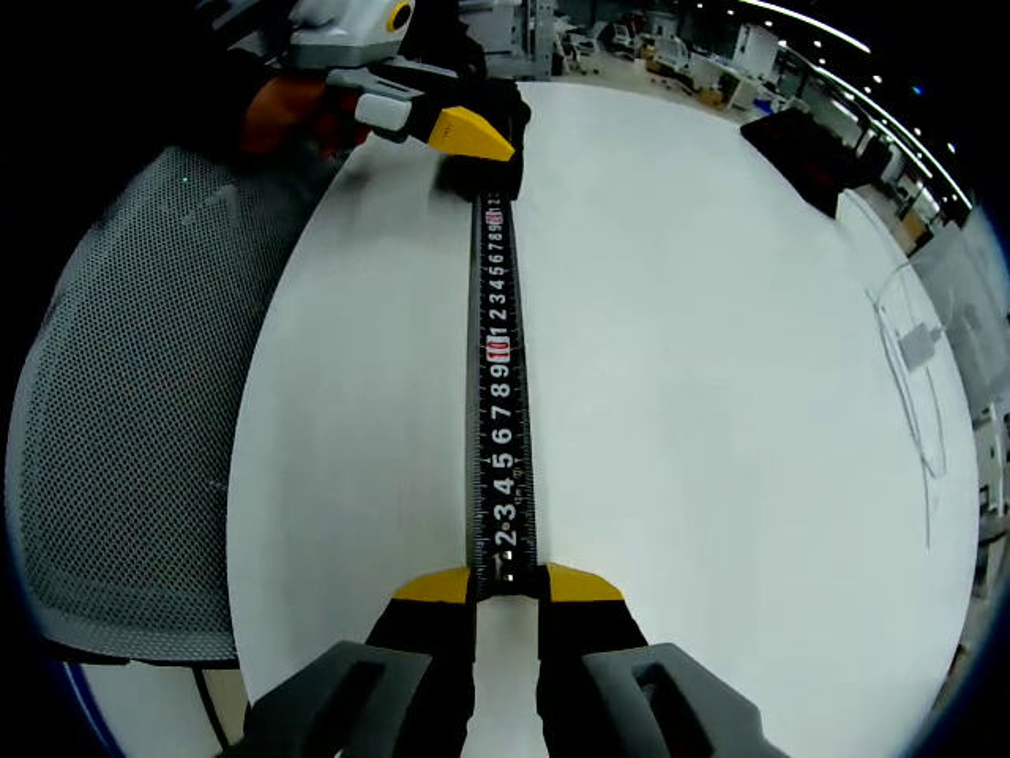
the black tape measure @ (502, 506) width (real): 0.02 m
